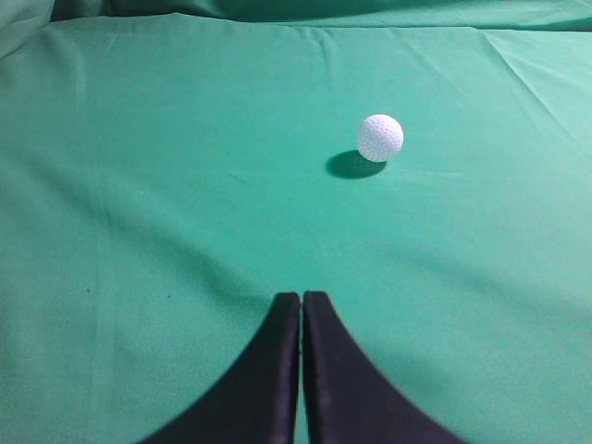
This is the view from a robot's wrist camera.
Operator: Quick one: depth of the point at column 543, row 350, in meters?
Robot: 0.252
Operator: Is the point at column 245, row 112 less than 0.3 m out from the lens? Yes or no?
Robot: No.
